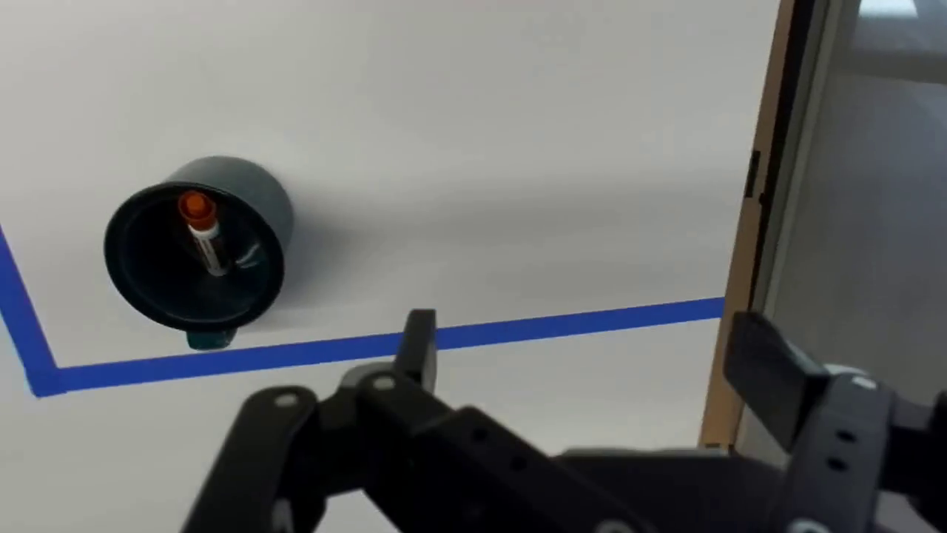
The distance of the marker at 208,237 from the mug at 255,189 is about 0.045m.
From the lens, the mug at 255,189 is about 0.366m away.
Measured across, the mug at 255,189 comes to 0.129m.
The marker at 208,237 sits 0.345m from the camera.
